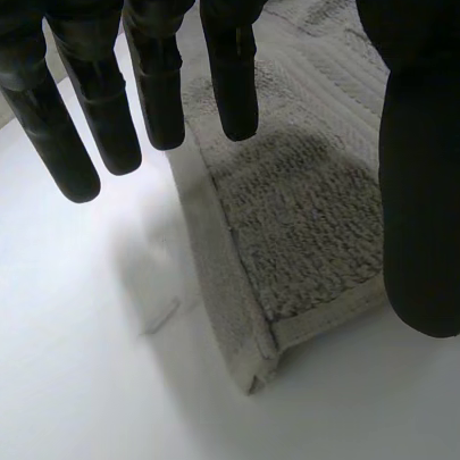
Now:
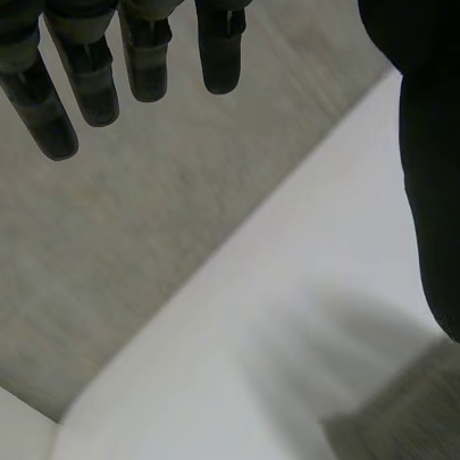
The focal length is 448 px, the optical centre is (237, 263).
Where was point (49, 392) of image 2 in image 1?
out of view
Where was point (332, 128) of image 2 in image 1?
out of view
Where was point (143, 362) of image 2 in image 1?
[7, 139]
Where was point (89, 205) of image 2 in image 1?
out of view
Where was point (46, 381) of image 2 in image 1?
out of view
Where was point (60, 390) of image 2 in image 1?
out of view
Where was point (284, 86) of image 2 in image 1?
out of view
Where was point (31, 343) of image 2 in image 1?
out of view
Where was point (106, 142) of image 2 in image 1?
out of view
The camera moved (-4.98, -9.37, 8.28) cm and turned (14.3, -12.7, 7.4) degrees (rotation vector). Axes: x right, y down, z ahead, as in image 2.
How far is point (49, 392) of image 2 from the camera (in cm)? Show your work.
Match in image 1: out of view, so can't triangulate
Depth ≈ 60.0 cm
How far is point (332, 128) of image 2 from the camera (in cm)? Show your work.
Match in image 1: out of view, so can't triangulate
Depth ≈ 60.1 cm
